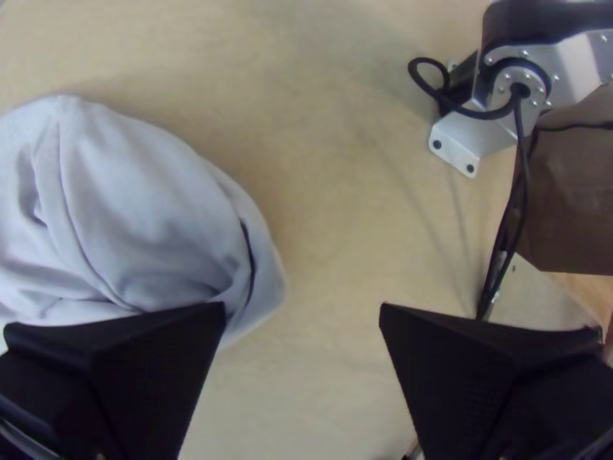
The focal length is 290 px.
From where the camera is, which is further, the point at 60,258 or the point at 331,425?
the point at 331,425

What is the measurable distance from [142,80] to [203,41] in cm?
5.9

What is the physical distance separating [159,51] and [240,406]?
292mm

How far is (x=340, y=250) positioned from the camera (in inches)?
8.16

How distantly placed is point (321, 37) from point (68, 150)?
0.214 m

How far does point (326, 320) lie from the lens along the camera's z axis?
0.667ft

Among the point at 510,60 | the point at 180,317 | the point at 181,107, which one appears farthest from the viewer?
the point at 181,107

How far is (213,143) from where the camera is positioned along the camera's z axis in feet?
0.641

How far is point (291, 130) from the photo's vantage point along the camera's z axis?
0.674 ft

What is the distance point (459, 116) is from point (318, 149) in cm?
11.8

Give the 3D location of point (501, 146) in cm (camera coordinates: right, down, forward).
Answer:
(16.1, -6.9, 19.8)

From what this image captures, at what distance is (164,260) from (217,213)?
0.038 metres

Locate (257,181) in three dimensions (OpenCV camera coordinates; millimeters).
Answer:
(-34, -33, 200)

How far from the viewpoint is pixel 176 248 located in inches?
5.52

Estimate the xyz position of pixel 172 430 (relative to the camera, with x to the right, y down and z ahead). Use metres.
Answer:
(-0.040, 0.059, 0.066)

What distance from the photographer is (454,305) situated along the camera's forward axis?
0.733 ft

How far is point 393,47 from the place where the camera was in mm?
226

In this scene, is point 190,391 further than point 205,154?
No

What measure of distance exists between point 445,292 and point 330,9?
273 mm

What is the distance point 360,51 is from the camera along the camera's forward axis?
219 millimetres

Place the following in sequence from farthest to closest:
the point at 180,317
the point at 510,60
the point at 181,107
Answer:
the point at 181,107 > the point at 510,60 > the point at 180,317

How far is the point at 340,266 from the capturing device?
0.678 feet

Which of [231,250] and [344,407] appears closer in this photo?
[231,250]
